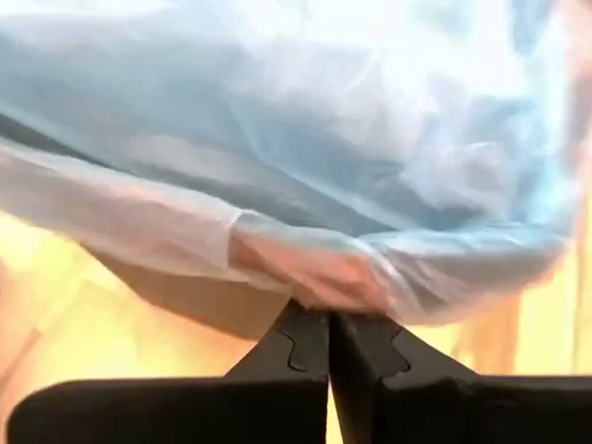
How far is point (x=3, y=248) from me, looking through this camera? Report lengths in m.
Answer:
Roughly 0.288m
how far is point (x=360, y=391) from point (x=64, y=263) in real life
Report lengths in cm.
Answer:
Roughly 29.0cm
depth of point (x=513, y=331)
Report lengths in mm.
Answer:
Roughly 344mm
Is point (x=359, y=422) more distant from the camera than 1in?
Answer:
Yes
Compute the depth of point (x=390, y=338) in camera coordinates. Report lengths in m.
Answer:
Roughly 0.069m
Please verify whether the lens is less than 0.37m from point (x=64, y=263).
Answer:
Yes
